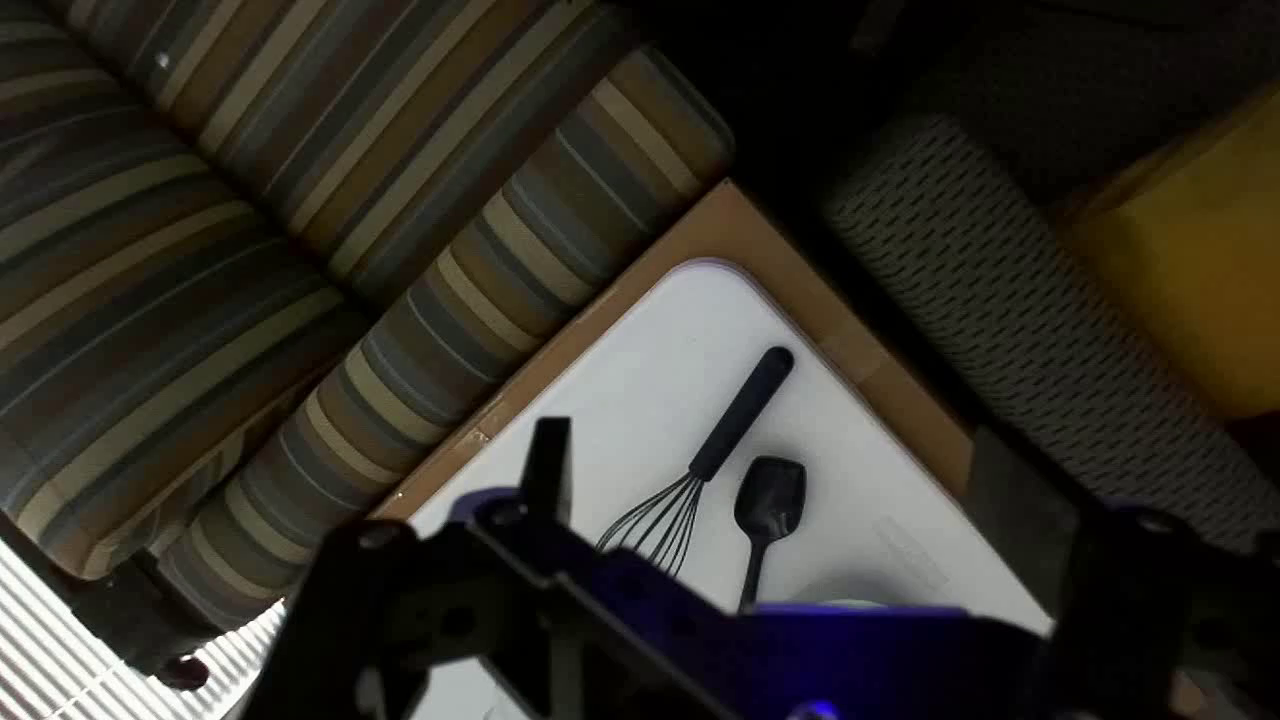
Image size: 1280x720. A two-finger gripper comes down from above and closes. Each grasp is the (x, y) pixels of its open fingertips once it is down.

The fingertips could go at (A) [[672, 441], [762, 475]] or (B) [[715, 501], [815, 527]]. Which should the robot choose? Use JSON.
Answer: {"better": "B", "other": "finger_hits_object"}

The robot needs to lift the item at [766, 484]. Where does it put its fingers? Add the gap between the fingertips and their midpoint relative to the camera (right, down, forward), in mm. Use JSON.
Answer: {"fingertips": [[727, 490], [808, 514]], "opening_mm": 68, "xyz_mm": [104, 114, 605]}

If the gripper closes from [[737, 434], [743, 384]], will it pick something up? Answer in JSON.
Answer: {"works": false, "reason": "too_narrow"}

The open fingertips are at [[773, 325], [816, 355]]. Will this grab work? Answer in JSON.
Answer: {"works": false, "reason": "slips"}

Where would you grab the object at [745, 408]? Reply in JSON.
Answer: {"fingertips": [[718, 394], [762, 424]]}

